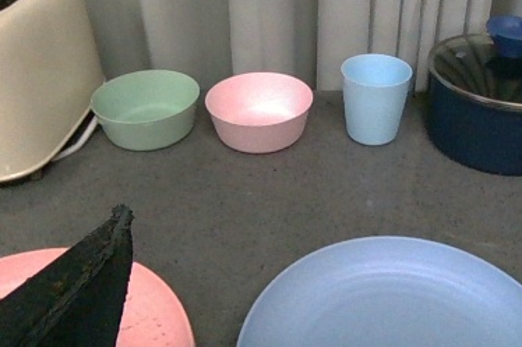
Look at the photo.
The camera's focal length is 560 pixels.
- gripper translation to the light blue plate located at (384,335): 0.044 metres right; 0.272 metres down; 0.188 metres forward.
